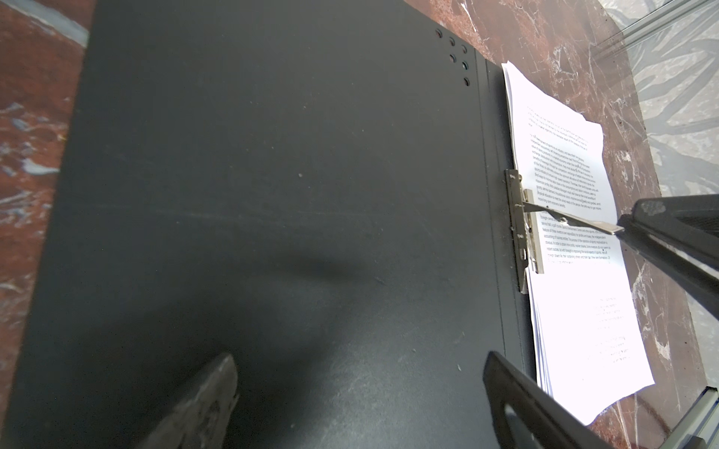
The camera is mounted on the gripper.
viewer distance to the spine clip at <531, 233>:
215 millimeters.
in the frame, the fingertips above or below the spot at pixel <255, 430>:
Above.
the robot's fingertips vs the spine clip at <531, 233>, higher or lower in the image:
Lower.
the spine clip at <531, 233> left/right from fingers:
Right: 150 millimeters.
